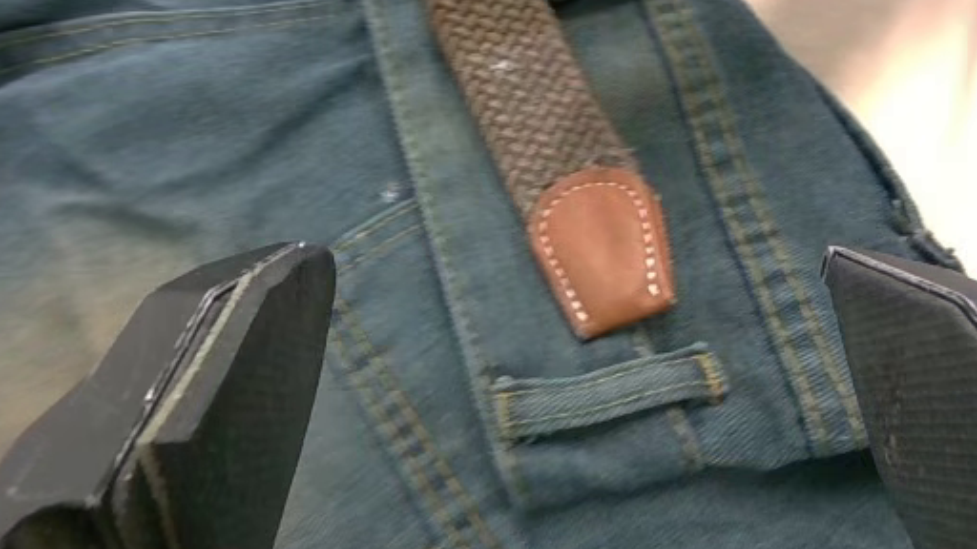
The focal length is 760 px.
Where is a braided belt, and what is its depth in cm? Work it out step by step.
Position in the image: (504, 46)
Edge pixels: (473, 114), (575, 63)
Size in pixels = √((575 - 473)² + (114 - 63)²) = 114 px
True size ≈ 2.9 cm
Depth = focal length × true size / size in pixels = 760 × 2.9 / 114 = 19.3 cm
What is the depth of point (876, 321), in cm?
8.9
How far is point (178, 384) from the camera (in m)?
0.064
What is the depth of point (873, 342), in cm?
9.0
